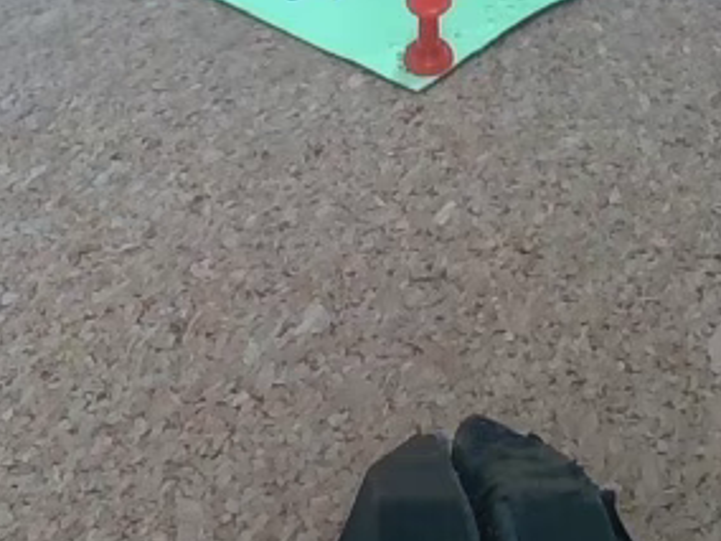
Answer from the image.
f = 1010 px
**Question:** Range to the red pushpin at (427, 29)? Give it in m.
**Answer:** 0.165

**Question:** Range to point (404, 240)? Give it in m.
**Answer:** 0.132

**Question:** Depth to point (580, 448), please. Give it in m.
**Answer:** 0.106

